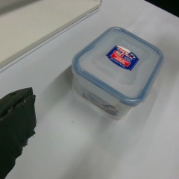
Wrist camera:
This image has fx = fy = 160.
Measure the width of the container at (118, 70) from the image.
The container at (118, 70) is roughly 9.0 centimeters across.

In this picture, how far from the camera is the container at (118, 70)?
The estimated depth of the container at (118, 70) from the camera is 18.9 centimeters.

